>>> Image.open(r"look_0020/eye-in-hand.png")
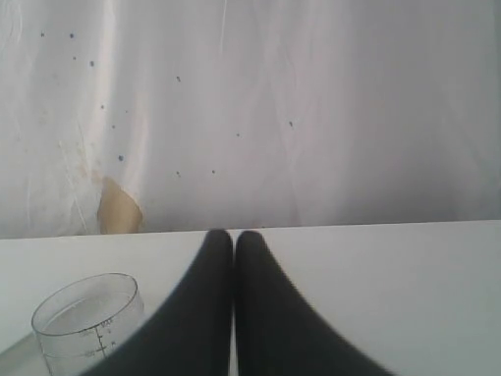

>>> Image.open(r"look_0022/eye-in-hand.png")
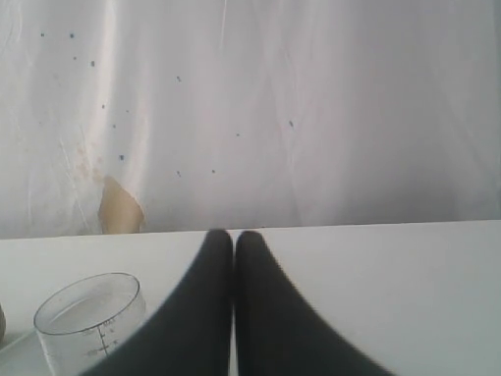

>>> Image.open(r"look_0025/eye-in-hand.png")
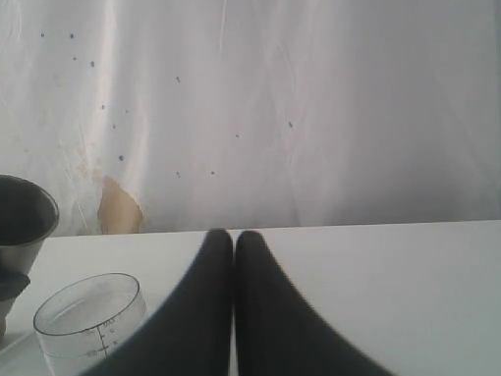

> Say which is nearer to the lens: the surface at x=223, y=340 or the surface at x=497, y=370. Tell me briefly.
Looks like the surface at x=223, y=340.
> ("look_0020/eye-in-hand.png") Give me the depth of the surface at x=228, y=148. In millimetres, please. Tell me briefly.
It's about 872 mm away.
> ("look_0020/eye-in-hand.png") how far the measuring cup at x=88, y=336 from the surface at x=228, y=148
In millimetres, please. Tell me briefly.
approx 504 mm
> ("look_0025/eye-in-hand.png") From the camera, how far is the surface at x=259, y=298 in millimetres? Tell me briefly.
Close to 87 mm.
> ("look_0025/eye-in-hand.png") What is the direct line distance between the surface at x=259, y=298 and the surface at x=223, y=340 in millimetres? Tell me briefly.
They're about 14 mm apart.
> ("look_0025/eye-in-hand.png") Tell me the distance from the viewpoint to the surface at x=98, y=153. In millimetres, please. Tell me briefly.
About 935 mm from the camera.
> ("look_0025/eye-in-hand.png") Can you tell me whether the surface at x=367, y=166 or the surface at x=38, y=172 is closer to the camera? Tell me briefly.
The surface at x=367, y=166, I think.
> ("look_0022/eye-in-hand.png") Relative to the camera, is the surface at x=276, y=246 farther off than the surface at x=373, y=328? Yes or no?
yes
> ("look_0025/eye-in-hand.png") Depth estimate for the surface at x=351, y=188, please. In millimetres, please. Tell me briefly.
The camera is 853 mm from the surface at x=351, y=188.
